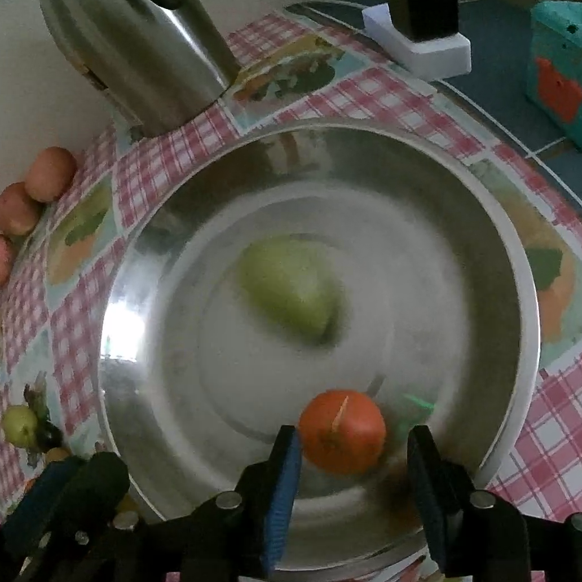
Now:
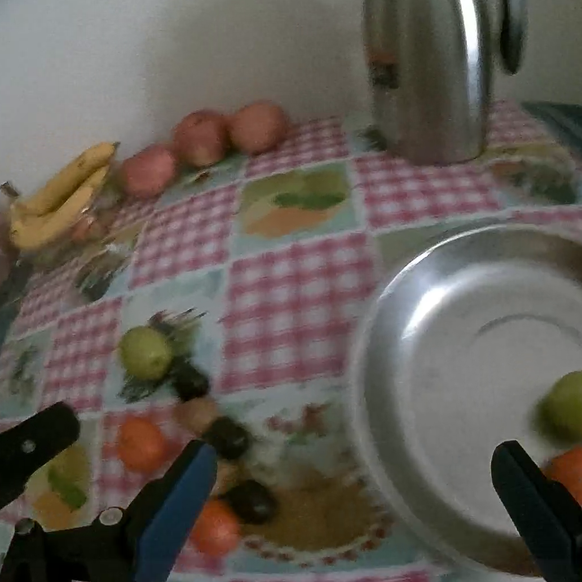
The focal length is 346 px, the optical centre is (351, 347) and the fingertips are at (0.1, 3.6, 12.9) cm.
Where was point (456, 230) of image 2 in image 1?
[165, 199]
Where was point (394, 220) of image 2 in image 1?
[141, 210]
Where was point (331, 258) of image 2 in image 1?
[102, 276]
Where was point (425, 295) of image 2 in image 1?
[154, 281]
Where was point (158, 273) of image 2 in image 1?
[18, 351]
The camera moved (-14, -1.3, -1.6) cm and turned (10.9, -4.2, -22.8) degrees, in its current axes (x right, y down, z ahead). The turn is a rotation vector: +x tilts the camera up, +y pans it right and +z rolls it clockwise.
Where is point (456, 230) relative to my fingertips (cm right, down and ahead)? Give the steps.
Same point in image 1: (165, 199)
Lens distortion: too large to triangulate
Depth by eye ≈ 21.7 cm
Right of the camera ≈ 7.1 cm
Down from the camera ≈ -7.8 cm
From the fingertips = (right, down, depth) - fingertips = (7.1, -7.8, 21.7) - (0.1, 3.6, 12.9) = (7.0, -11.4, 8.8) cm
Between the fingers? no
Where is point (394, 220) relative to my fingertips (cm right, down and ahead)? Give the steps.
Same point in image 1: (141, 210)
Lens distortion: too large to triangulate
Depth by eye ≈ 27.2 cm
Right of the camera ≈ 3.6 cm
Down from the camera ≈ -10.5 cm
From the fingertips = (right, down, depth) - fingertips = (3.6, -10.5, 27.2) - (0.1, 3.6, 12.9) = (3.5, -14.1, 14.3) cm
Between the fingers? no
